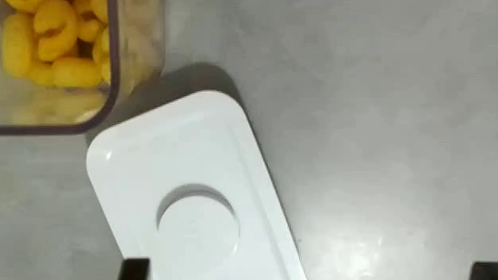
In this picture, how far from the camera is the round button in centimeters? Use a full sentence. The distance from the camera to the round button is 38.4 cm.
Is the width of the round button above 3 cm? Reply YES or NO. YES
